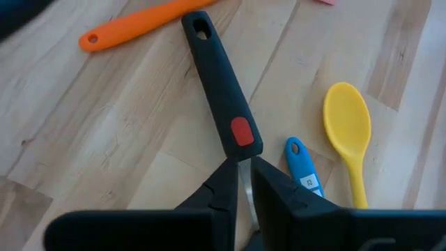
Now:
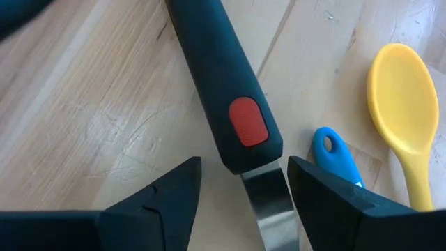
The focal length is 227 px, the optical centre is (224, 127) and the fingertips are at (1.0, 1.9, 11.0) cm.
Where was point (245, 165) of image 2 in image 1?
[239, 157]
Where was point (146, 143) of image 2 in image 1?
[176, 143]
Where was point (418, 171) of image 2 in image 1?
[356, 169]
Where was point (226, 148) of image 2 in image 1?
[228, 147]
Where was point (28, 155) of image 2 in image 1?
[105, 146]
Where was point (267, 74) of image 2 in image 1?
[256, 100]
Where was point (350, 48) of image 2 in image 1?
[314, 83]
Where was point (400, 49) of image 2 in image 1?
[344, 87]
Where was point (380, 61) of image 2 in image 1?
[331, 94]
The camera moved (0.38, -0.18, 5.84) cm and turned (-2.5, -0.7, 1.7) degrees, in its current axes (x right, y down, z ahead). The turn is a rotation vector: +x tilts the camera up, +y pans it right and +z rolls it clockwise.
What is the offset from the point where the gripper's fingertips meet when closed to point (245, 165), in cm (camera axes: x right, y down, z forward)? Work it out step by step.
Match in image 1: (239, 157)
Lens distortion: small
With the camera's turn undone = (239, 157) rotated by (2.5, 0.7, -1.7) degrees = (242, 147)
Parallax in y = 147 - 165 = -18 px
Pixels from centre = 147 - 127 = 20 px
Depth = (focal length * move down - pixels from centre * move ahead) / parallax = (227 * (-0.18) - 20 * 5.84) / (-18) = (-40.86 - 116.8) / (-18) = -157.66 / (-18) = 8.8 cm
Right of the camera = (x - centre x) * depth / focal length = (245 - 224) * 8.8 / 227 = 0.8 cm
Down from the camera = (y - centre y) * depth / focal length = (165 - 127) * 8.8 / 227 = 1.5 cm
Offset = (right, down, depth) - fingertips = (0.8, 1.5, 8.8) - (1.0, 1.9, 11.0) = (-0.2, -0.4, -2.2) cm
Between the fingers? maybe
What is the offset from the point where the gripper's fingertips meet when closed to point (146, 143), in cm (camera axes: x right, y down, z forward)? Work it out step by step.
Match in image 1: (176, 143)
Lens distortion: small
With the camera's turn undone = (176, 143) rotated by (2.5, 0.7, -1.7) degrees = (179, 134)
Parallax in x = 179 - 146 = 33 px
Pixels from centre = 179 - 224 = -45 px
Depth = (focal length * move right - pixels from centre * move ahead) / parallax = (227 * 0.38 - (-45) * 5.84) / 33 = (86.26 - (-262.8)) / 33 = 349.06 / 33 = 10.6 cm
Right of the camera = (x - centre x) * depth / focal length = (146 - 224) * 10.6 / 227 = -3.6 cm
Down from the camera = (y - centre y) * depth / focal length = (143 - 127) * 10.6 / 227 = 0.7 cm
Offset = (right, down, depth) - fingertips = (-3.6, 0.7, 10.6) - (1.0, 1.9, 11.0) = (-4.6, -1.2, -0.4) cm
Between the fingers? maybe
